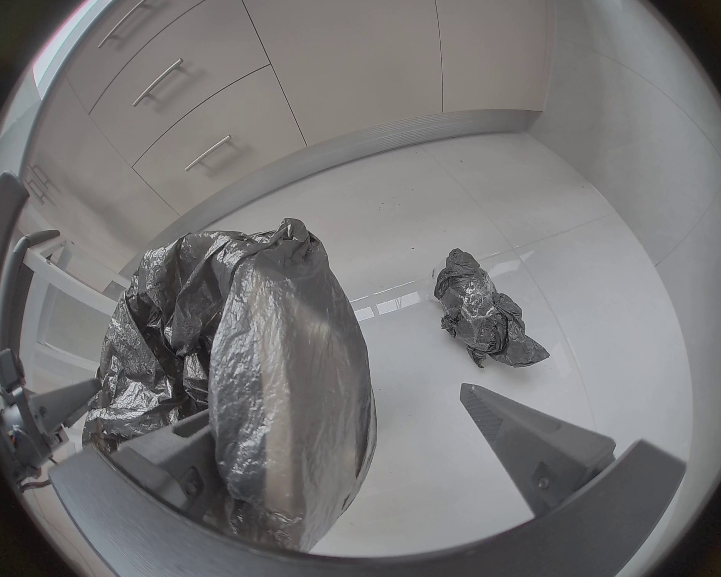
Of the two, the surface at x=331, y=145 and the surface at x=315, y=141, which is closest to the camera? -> surface at x=315, y=141
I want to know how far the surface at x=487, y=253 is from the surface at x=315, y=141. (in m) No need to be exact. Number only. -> 0.48
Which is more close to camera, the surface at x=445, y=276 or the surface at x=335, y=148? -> surface at x=445, y=276
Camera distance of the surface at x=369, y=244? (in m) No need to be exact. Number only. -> 0.39
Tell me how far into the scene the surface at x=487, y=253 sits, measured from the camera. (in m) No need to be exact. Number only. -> 0.33
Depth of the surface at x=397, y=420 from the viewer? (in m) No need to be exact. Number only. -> 0.25
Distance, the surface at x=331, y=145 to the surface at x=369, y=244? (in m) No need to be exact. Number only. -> 0.35
